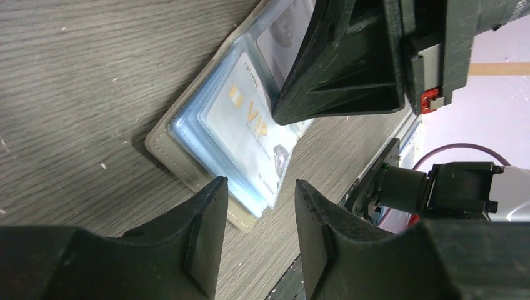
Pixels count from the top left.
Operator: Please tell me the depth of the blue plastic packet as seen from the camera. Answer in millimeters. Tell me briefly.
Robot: Maybe 147 millimetres.
